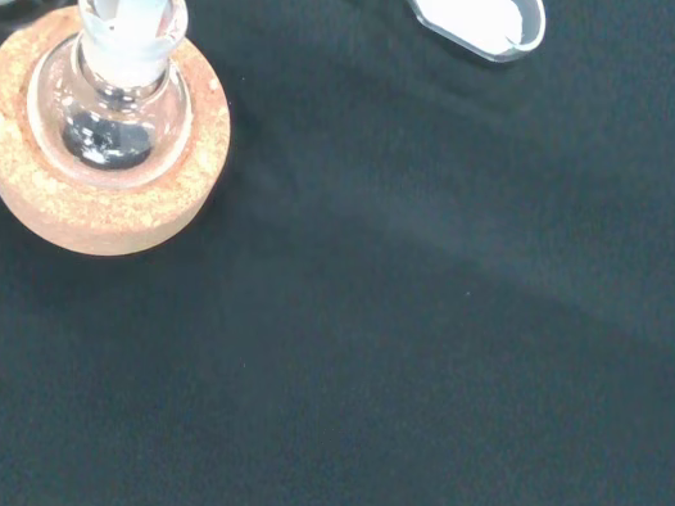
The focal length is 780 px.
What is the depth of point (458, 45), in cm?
32.8
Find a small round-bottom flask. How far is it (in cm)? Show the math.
Pixel: (108, 98)
Opposite edges: (53, 49), (191, 115)
Apparent size = sqrt((191 - 53)^2 + (115 - 49)^2) = 153 px
True size: about 4.5 cm
Depth = focal length * true size / apparent size = 780 * 4.5 / 153 = 22.9 cm
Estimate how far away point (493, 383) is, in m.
0.298
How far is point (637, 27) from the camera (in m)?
0.357
